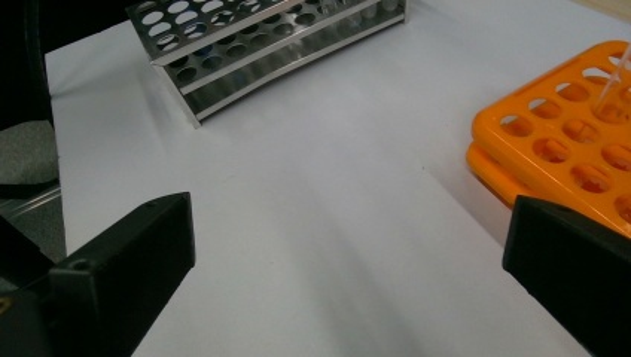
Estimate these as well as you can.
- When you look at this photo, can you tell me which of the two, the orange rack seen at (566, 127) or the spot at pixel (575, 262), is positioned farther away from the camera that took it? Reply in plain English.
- The farther one is the orange rack seen at (566, 127).
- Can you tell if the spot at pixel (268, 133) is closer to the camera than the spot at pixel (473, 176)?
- No
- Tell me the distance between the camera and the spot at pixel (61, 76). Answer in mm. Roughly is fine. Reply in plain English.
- 380 millimetres, roughly.
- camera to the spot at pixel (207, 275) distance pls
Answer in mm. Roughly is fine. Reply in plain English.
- About 215 millimetres from the camera.
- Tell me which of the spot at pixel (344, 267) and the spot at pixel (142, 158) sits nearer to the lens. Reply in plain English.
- That's the spot at pixel (344, 267).
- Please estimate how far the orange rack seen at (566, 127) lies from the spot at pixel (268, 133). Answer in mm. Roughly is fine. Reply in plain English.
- Somewhere around 207 millimetres.
